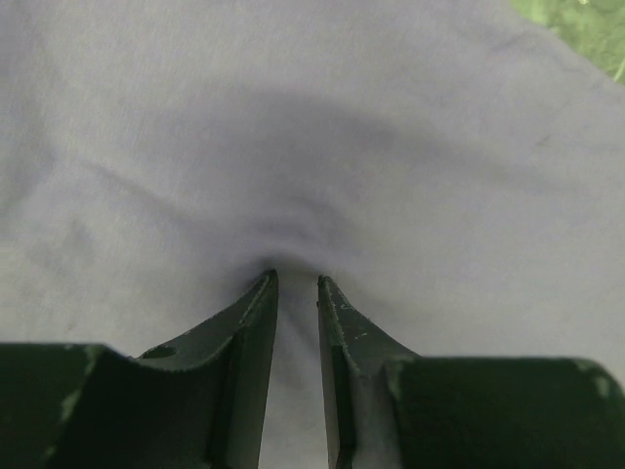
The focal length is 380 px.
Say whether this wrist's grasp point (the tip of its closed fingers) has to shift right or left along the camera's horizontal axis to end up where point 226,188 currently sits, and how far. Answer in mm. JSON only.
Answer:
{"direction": "left", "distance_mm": 25}

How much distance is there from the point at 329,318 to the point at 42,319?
0.331 ft

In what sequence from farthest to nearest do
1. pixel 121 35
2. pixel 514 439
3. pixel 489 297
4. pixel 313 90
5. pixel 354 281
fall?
pixel 489 297 → pixel 354 281 → pixel 313 90 → pixel 121 35 → pixel 514 439

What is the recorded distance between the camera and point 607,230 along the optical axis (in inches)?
7.83

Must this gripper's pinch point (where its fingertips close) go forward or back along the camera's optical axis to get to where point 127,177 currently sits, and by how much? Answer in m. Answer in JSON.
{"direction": "back", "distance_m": 0.021}

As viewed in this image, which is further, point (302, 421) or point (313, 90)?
point (302, 421)

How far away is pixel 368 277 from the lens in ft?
0.536

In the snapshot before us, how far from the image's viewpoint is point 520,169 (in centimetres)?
17.4

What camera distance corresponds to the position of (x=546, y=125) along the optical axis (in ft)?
0.566

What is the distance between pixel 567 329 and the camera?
0.678 ft

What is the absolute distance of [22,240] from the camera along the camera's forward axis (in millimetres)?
123

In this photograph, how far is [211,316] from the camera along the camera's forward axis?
14.8cm

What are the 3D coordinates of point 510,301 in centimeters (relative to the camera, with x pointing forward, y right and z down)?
(19.0, 10.0, 3.2)

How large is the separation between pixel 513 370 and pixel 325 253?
123 mm

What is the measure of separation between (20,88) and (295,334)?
0.415ft

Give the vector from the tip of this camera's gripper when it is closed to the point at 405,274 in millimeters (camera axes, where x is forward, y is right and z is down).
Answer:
(19, 48, -1)

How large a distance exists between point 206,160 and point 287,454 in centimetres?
13.3

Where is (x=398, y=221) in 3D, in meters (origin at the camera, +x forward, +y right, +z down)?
(0.162, 0.037, -0.007)

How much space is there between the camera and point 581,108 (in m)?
0.176

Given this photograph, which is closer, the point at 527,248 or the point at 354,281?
the point at 354,281

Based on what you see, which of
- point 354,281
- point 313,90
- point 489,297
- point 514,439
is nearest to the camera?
point 514,439

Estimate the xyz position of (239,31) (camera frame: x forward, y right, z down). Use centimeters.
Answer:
(12.8, -2.4, -6.9)

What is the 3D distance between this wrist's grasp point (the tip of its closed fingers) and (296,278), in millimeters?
5

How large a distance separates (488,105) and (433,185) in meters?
0.042

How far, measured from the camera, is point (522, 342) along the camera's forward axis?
7.83 inches

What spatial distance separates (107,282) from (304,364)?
0.084 m
